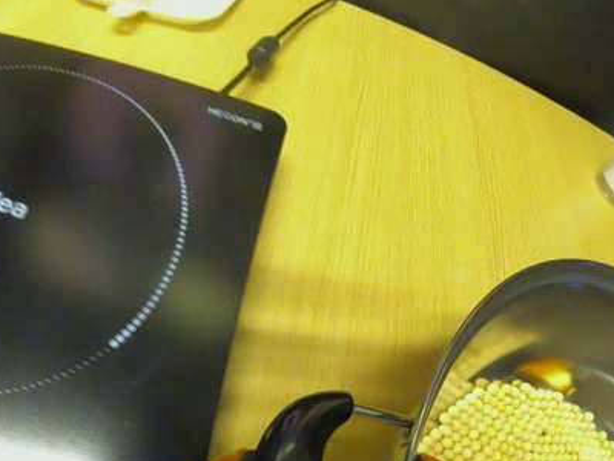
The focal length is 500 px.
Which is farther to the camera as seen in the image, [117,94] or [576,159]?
[576,159]

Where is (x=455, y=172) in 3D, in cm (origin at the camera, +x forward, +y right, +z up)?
(39.0, 12.2, 5.5)

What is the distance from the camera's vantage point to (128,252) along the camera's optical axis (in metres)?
0.198

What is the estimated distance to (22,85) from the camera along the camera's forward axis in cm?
22.4

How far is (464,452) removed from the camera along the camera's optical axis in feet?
0.609

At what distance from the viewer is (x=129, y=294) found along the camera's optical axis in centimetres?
18.7

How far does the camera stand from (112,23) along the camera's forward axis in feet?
1.166

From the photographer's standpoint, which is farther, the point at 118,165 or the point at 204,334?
the point at 118,165

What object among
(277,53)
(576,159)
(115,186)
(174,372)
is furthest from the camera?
(576,159)

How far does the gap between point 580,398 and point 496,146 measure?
0.297 metres

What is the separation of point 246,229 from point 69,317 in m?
0.092

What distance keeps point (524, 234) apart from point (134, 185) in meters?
0.308

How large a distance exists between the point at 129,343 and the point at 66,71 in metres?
0.177

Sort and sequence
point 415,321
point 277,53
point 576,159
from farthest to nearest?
point 576,159
point 277,53
point 415,321

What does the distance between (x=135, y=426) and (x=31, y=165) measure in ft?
0.460

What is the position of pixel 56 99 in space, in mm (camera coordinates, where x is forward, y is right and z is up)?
(227, -133, 80)

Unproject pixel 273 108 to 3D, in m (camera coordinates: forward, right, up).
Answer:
(0.357, -0.025, 0.104)

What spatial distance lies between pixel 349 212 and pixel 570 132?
38.2cm

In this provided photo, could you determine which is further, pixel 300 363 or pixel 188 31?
pixel 188 31

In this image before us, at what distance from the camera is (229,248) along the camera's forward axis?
0.716ft

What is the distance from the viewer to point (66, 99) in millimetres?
230

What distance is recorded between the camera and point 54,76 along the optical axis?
0.772ft

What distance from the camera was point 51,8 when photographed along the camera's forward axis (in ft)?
1.135
